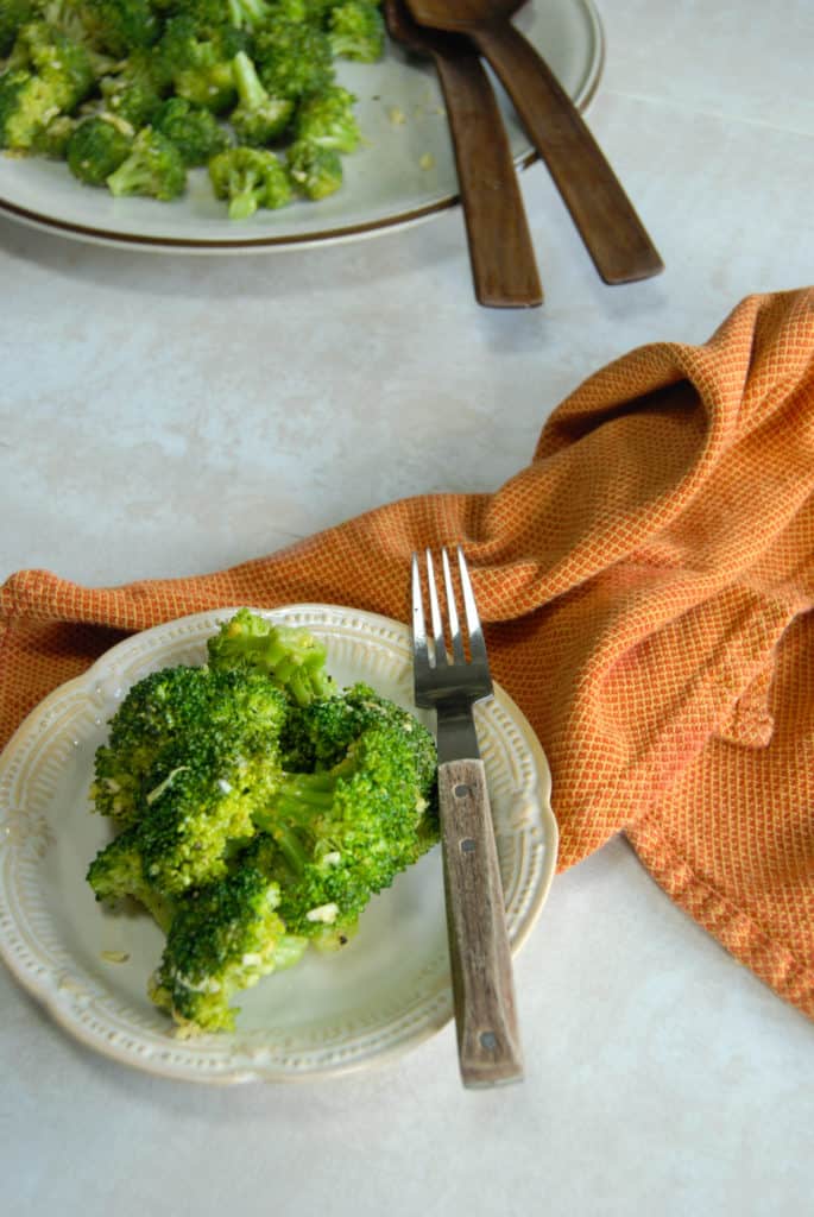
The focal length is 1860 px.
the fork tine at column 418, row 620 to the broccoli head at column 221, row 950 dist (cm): 16.6
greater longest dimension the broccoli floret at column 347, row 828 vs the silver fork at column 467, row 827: silver fork
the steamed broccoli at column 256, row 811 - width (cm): 10.4
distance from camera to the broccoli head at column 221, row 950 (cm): 56.3
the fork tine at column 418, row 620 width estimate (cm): 0.4
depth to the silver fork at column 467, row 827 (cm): 59.9
